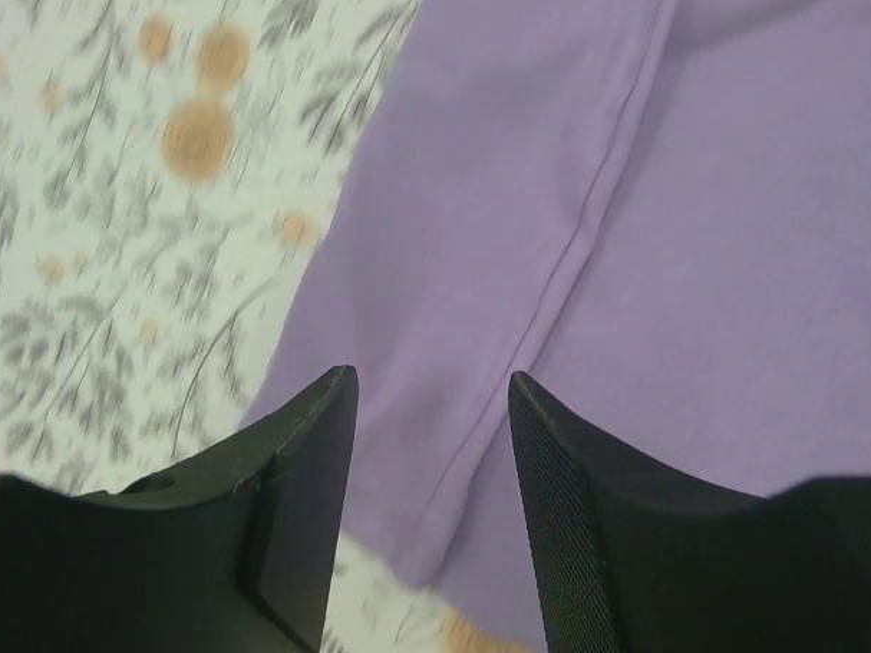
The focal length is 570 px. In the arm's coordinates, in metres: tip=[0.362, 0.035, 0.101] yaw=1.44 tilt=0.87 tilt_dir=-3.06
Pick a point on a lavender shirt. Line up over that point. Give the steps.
Lavender shirt: pixel (624, 187)
Going straight down, the gripper lands at: (481, 351)
Offset right in the image ≈ 0.056 m
Offset up in the image ≈ 0.066 m
Image right, in the arm's axes = (cos(yaw), sin(yaw)) = (cos(1.44), sin(1.44)) = (0.130, 0.991)
Image up, in the arm's axes = (-sin(yaw), cos(yaw)) = (-0.991, 0.130)
Move = offset right × image right + offset up × image up = 0.056 × (0.130, 0.991) + 0.066 × (-0.991, 0.130) = (-0.058, 0.064) m
New position = tip + move = (0.362, 0.035) + (-0.058, 0.064) = (0.304, 0.099) m
Length of the move = √((-0.058)² + 0.064²) = 0.086 m
Lined up before the move (within 0.02 m)? 0.086 ≥ 0.02, so no
